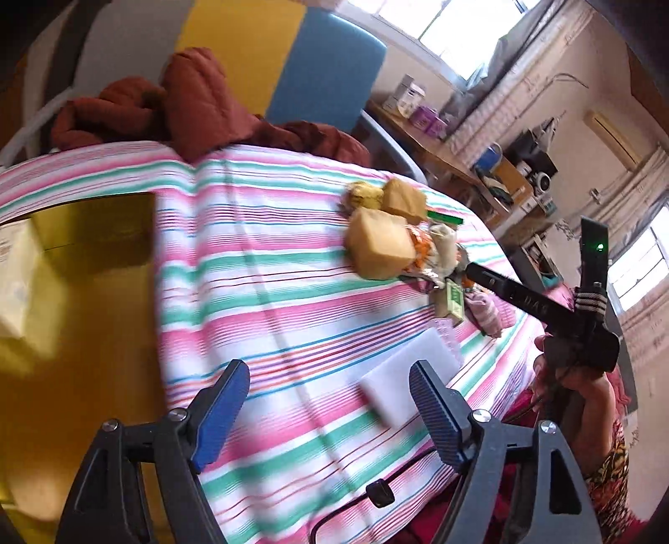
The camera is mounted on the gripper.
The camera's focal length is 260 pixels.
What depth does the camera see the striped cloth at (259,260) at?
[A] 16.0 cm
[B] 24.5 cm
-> B
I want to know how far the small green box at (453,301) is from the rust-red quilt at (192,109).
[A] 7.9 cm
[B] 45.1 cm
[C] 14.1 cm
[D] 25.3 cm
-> B
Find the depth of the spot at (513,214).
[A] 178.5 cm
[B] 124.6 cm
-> A
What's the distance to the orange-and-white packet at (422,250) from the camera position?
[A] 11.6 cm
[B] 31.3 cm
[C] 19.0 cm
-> B
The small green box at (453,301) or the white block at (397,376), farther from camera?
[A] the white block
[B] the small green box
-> B
